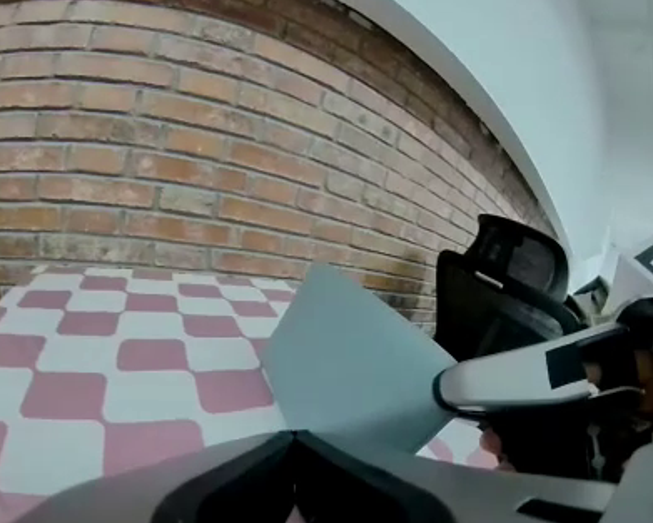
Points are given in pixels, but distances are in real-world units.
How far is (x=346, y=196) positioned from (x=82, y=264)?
0.627 m

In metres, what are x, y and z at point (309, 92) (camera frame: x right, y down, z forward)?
(-0.028, -0.377, 0.528)

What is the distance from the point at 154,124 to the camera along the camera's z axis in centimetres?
39.1

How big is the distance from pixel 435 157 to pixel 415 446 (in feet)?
2.766

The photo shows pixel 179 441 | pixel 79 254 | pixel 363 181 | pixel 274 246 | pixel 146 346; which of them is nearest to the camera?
pixel 179 441

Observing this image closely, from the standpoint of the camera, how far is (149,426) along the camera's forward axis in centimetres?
15.5

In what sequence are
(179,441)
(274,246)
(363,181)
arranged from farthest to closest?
(363,181), (274,246), (179,441)

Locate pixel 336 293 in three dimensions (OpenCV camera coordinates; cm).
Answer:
(0.9, 2.8, 22.8)

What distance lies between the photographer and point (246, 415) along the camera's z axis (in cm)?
21.1

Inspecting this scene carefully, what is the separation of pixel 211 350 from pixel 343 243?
0.484 meters

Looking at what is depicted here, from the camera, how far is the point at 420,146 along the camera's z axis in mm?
737

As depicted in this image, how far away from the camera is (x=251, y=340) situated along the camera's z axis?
0.343 m

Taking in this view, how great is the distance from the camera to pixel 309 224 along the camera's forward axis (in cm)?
63.0

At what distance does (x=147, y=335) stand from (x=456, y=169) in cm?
99.8

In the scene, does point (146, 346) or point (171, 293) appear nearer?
point (146, 346)

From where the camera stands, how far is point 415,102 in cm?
67.8

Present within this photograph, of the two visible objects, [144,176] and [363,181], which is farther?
[363,181]

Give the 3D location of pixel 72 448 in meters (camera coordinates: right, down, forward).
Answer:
(-0.195, 0.138, 0.102)

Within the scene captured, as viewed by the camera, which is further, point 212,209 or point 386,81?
point 386,81

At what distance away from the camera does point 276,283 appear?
1.988ft

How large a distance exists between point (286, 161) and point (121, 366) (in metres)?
0.500

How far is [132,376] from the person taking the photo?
0.198m

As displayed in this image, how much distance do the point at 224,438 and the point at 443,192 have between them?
92.6cm
